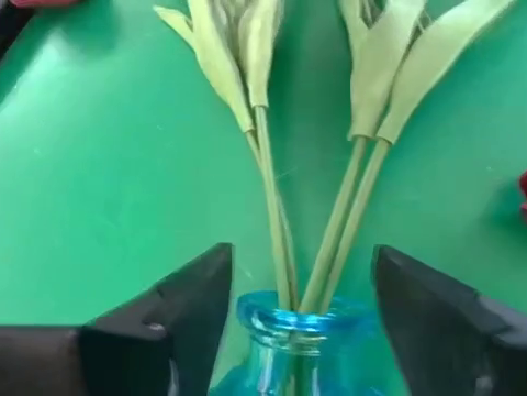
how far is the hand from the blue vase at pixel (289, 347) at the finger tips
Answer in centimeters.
It's 3.7 cm.
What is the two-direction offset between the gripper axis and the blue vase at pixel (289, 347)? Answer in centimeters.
It's 0.2 cm to the left and 3.7 cm down.
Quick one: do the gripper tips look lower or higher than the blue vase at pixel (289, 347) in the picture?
The gripper tips are higher in the picture.
